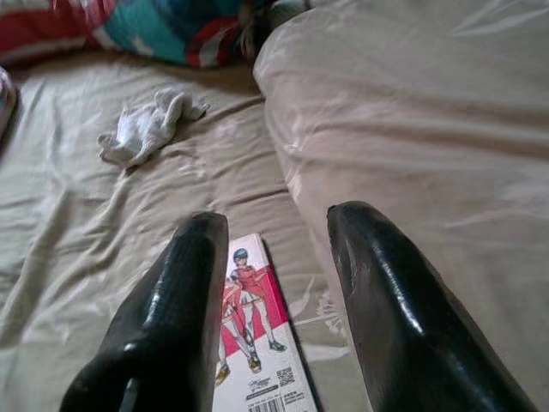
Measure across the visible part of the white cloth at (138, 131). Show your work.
Real size ≈ 18.2 cm
Endpoints: (104, 160), (187, 93)
Size in pixels = √((187 - 104)² + (160 - 93)²) = 107 px
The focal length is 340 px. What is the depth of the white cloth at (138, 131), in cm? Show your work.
Distance from the camera = focal length × real size / size in pixels = 340 × 18.2 / 107 = 57.8 cm
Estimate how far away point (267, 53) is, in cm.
51.9
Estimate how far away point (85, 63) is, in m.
0.83
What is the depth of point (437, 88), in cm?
31.9
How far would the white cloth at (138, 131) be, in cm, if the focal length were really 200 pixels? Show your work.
Distance from the camera = focal length × real size / size in pixels = 200 × 18.2 / 107 = 34.0 cm
